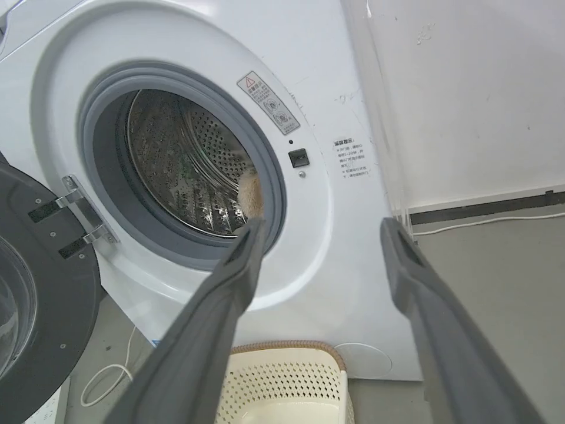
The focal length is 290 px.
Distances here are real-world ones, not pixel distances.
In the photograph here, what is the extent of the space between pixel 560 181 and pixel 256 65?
0.89 m

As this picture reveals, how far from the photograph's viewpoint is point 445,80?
0.68 metres

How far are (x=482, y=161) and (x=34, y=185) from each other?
99.3 centimetres

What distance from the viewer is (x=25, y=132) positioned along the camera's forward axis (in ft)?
1.55

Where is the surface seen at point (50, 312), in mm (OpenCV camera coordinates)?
(-377, 165, 499)

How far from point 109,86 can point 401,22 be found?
25.02 inches

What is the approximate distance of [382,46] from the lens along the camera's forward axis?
2.252 feet

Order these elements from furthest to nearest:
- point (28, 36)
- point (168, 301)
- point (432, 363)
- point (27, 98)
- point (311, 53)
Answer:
1. point (168, 301)
2. point (27, 98)
3. point (28, 36)
4. point (311, 53)
5. point (432, 363)

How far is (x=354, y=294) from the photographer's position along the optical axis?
0.43m

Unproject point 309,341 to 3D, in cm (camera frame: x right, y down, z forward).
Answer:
(4.9, 23.3, 51.8)

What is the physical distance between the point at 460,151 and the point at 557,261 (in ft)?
1.18

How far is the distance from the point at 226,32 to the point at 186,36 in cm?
6.0

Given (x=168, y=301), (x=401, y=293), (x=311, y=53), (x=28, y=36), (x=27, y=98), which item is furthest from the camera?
(x=168, y=301)

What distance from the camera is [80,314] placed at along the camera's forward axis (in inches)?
20.89

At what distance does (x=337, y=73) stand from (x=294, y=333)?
432 millimetres

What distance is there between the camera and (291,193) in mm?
394

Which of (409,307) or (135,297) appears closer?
(409,307)

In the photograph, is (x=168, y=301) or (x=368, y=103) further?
(x=168, y=301)

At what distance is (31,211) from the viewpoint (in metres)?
0.48

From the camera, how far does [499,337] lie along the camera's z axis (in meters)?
0.52

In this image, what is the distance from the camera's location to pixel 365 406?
1.720ft

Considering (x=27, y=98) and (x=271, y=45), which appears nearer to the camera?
(x=271, y=45)

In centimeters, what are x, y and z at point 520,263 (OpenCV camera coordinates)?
(58.1, 12.7, 63.9)
